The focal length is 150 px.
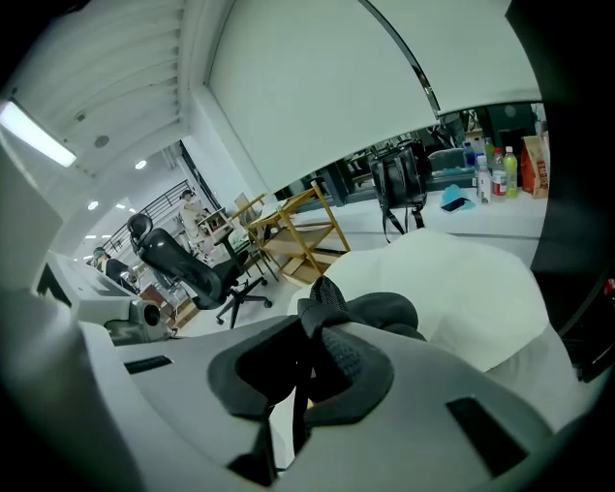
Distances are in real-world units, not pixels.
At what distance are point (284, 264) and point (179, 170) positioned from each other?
7.324 m

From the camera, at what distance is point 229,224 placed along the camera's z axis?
7.927 feet

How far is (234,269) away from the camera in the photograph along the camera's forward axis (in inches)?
40.47

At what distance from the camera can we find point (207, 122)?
117.2cm

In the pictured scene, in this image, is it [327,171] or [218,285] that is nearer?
[218,285]

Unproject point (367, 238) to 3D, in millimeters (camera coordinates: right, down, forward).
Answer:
(371, -44, 873)

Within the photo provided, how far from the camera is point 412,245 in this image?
0.379 m

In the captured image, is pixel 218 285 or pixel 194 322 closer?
pixel 218 285

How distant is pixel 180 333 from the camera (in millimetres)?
1406

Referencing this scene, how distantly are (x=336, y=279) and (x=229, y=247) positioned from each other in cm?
85.6

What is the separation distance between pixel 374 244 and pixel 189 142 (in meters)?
3.614

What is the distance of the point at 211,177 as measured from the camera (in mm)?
2308

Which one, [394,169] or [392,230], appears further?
[392,230]

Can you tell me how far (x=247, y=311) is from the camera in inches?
49.39

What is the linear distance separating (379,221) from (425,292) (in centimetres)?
54.5

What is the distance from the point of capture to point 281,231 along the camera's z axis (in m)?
1.194

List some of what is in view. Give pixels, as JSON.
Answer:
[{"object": "mesh-padded strap", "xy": [336, 352]}]

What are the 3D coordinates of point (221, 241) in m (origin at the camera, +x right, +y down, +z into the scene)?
(-0.603, -0.028, 0.944)
